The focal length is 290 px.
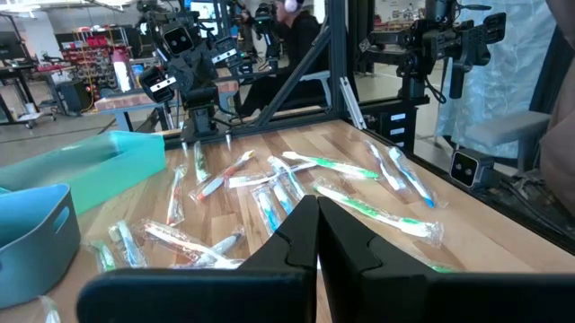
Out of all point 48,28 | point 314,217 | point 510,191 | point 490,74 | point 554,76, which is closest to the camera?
point 314,217

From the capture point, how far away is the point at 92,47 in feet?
13.192

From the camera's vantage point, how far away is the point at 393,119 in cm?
84.2

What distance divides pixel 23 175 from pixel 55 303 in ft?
1.214

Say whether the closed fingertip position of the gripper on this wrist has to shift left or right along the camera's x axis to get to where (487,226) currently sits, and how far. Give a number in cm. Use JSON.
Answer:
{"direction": "right", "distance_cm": 22.7}

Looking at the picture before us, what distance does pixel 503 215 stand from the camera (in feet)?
1.177

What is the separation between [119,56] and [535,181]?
2.081 meters

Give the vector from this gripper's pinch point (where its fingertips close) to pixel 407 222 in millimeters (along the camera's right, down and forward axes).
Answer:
(134, 53, 245)

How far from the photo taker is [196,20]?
59.5 centimetres

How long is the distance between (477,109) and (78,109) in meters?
5.080

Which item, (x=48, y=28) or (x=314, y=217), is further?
(x=48, y=28)

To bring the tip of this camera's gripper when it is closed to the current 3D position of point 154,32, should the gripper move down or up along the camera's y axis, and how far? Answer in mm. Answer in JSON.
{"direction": "up", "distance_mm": 271}

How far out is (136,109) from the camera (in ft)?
5.531

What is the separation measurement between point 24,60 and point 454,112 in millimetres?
5166

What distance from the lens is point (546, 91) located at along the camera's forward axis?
1.717 metres

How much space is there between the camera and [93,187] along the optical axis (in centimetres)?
49.3

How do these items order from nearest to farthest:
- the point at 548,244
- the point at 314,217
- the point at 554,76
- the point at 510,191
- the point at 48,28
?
1. the point at 314,217
2. the point at 548,244
3. the point at 510,191
4. the point at 554,76
5. the point at 48,28

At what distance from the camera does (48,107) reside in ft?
14.172

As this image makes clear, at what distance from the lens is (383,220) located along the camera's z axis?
14.64 inches

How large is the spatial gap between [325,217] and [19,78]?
5.555m

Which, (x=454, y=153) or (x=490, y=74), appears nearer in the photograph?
(x=454, y=153)

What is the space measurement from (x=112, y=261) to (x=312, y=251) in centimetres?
37.5

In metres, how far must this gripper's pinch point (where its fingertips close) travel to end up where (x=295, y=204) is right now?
0.323

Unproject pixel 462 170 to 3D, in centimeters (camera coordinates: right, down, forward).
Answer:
(25.3, 1.0, 42.4)

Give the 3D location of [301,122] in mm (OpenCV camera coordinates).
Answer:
(33, -112, 788)

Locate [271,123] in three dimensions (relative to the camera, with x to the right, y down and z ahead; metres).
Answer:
(-0.046, -0.108, 0.772)
